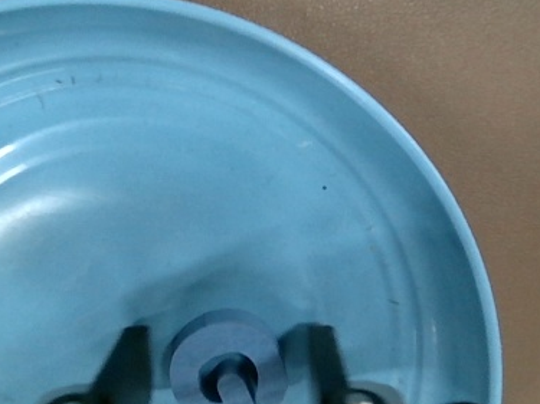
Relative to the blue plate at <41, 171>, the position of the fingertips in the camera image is lower.
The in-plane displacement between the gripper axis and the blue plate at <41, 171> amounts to 5 centimetres left and 6 centimetres up.
